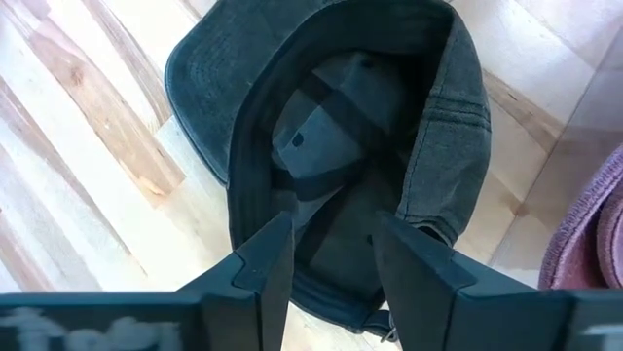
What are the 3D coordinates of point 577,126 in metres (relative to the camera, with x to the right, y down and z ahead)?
(0.172, -0.031, 0.202)

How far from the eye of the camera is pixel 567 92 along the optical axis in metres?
0.203

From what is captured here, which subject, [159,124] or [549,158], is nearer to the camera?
[549,158]

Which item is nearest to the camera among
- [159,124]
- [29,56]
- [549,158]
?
[549,158]

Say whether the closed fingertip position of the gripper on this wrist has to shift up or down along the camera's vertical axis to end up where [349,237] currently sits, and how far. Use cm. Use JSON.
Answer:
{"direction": "down", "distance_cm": 2.8}

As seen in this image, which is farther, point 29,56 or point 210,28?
point 29,56

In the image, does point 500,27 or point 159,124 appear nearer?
point 500,27

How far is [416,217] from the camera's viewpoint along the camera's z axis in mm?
164

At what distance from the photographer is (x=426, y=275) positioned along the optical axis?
7.0 centimetres

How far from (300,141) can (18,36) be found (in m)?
0.318

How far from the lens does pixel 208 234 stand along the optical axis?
0.262 metres

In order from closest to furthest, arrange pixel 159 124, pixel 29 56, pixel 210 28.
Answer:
pixel 210 28
pixel 159 124
pixel 29 56

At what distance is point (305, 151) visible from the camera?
20.7cm

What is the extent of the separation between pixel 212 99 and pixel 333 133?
10.2 centimetres

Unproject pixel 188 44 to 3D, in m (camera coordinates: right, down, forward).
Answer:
(-0.094, -0.100, 0.243)

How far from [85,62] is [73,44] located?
0.023m

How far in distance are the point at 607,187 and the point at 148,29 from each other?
320 mm

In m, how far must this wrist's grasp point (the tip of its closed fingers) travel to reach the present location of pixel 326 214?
0.126

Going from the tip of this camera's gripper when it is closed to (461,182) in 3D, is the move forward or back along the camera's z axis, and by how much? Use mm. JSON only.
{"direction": "forward", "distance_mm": 57}

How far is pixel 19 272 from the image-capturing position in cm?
30.9

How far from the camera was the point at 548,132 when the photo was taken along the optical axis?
20.6 cm

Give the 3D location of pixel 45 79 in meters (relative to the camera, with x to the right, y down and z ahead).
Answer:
(-0.254, -0.091, 0.301)

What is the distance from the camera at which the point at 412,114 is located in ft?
0.648

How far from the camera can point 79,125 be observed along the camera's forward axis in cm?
29.2

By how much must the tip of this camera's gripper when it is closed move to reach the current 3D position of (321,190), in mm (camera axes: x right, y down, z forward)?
(-3, -8, 100)

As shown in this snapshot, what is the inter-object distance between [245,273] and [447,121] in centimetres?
12.7

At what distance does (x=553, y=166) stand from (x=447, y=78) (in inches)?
4.63
